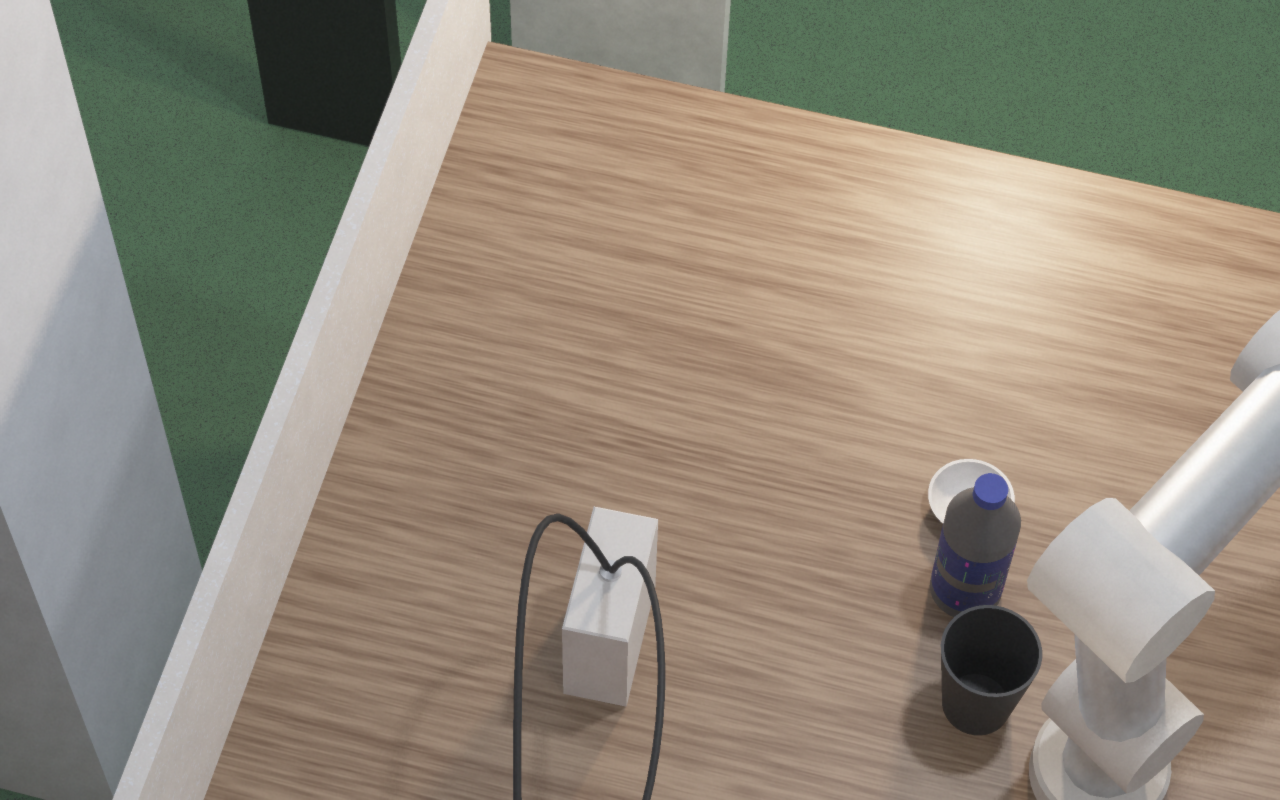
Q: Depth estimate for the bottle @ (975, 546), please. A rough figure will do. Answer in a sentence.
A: The camera is 2.4 metres from the bottle @ (975, 546).
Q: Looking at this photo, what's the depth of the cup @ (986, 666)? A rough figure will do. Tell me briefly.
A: Roughly 2.4 metres from the viewpoint.
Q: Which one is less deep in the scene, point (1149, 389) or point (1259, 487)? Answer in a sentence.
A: Point (1259, 487) is the nearer one.
